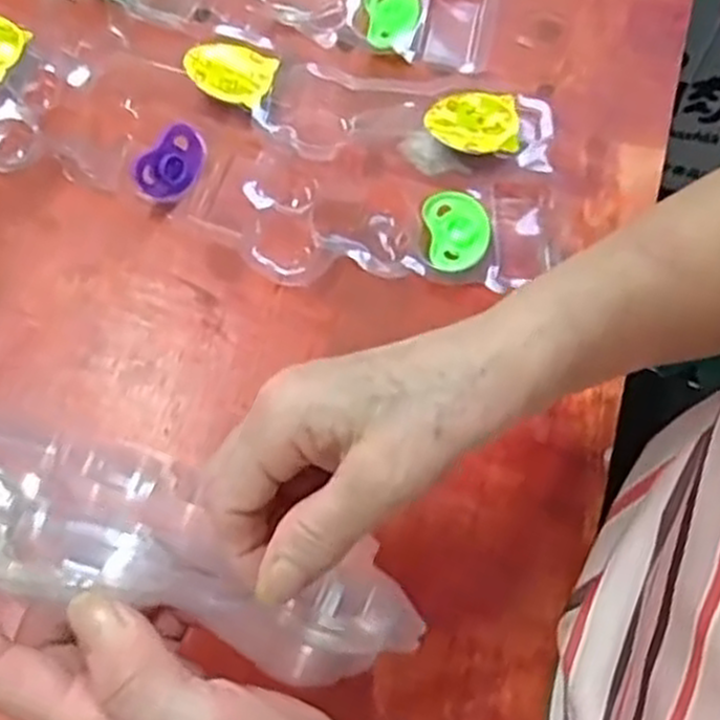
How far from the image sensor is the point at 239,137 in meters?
0.48

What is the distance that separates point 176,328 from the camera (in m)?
0.44

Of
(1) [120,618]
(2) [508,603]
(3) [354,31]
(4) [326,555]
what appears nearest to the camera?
(1) [120,618]

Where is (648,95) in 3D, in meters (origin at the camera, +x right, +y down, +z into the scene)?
(0.172, -0.158, 0.505)

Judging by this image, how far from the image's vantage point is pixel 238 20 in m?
0.51

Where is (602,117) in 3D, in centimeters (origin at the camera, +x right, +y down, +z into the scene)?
(14.3, -14.4, 49.9)

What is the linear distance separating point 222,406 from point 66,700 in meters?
0.21

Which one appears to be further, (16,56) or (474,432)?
(16,56)

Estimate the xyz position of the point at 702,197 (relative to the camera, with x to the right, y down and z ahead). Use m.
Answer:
(0.141, -0.067, 0.348)

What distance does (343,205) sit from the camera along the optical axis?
0.47 meters

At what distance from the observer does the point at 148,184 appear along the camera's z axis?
455mm

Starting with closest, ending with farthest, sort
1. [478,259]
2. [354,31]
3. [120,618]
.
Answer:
1. [120,618]
2. [478,259]
3. [354,31]

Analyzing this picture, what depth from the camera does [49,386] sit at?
42.4 cm

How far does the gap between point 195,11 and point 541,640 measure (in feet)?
1.36

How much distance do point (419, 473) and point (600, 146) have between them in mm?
312

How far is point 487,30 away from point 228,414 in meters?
0.29

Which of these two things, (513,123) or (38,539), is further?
(513,123)

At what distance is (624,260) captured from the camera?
0.31 meters

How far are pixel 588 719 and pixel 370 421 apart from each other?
15.6 centimetres

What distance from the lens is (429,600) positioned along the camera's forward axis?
1.267 ft

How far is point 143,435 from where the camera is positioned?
1.356 ft

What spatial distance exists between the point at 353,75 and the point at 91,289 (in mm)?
195
